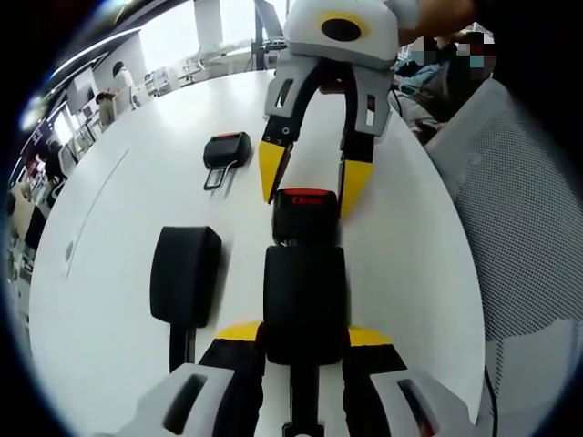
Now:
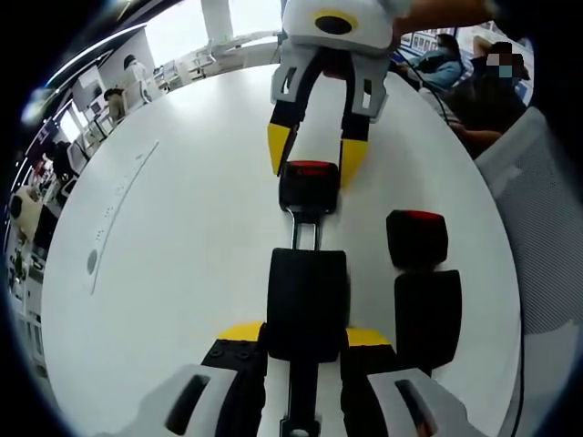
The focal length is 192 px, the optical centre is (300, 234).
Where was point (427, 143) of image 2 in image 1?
hidden
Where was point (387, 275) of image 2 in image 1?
hidden
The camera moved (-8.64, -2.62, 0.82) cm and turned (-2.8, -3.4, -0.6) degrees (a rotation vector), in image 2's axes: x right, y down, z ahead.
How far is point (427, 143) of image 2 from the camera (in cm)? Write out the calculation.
Same point in image 1: hidden, so can't triangulate
Depth by eye ≈ 22.2 cm
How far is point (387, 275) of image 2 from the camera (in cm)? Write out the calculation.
Same point in image 1: hidden, so can't triangulate
Depth by eye ≈ 14.4 cm
